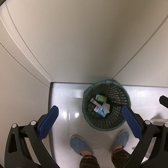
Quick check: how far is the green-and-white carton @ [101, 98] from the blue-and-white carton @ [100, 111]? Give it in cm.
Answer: ~11.3 centimeters
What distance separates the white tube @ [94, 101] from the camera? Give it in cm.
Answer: ~61.9 centimeters
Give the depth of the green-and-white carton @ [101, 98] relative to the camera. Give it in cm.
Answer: ~61.9 centimeters
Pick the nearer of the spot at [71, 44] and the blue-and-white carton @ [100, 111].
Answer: The spot at [71, 44]
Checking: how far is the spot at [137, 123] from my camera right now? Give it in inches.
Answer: ~2.5 inches
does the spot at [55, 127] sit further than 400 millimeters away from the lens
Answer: Yes
